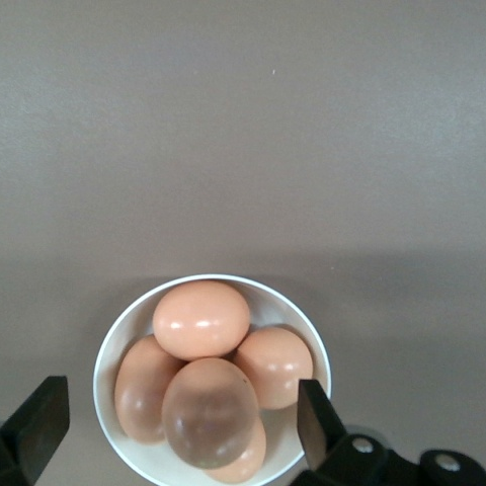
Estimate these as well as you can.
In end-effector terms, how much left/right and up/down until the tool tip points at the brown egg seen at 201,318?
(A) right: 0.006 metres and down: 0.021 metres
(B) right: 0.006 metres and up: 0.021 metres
(B) right: 0.006 metres and up: 0.021 metres

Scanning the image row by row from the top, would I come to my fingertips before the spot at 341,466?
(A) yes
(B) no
(A) yes

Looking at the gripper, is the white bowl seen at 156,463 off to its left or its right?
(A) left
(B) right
(A) left

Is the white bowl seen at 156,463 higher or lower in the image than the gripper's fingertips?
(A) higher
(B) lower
(B) lower

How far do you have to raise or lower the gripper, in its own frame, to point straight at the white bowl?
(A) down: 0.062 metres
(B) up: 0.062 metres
(A) down: 0.062 metres

